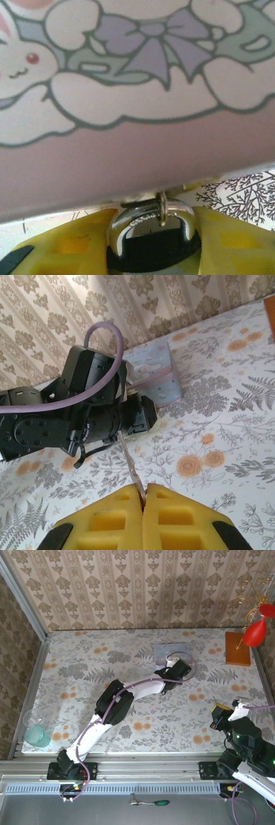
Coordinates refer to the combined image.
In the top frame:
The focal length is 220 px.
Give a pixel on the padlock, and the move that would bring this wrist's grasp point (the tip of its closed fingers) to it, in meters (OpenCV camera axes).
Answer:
(155, 248), offset (-0.001, 0.004, -0.017)

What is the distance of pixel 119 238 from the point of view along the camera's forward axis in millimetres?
76

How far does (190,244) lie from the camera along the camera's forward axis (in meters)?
0.08

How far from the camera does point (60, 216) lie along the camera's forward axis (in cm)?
9.8

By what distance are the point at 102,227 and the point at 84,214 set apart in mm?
27

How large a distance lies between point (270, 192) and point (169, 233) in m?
0.06

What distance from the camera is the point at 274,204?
9.9 centimetres

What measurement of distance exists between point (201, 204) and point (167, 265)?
0.03 meters

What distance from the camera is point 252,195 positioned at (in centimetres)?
10.1

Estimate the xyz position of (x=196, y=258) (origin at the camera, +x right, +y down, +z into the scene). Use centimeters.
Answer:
(2.1, 4.2, 7.6)

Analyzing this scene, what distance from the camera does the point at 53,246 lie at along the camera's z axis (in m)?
0.07

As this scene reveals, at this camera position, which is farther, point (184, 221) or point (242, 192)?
point (242, 192)

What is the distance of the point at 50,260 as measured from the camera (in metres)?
0.06

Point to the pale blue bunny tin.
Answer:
(137, 144)

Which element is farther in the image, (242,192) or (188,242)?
(242,192)

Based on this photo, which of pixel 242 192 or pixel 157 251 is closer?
pixel 157 251

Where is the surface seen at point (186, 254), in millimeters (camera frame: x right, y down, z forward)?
(17, 41, 76)

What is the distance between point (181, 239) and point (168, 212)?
0.01 meters

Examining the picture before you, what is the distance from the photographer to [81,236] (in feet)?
0.24
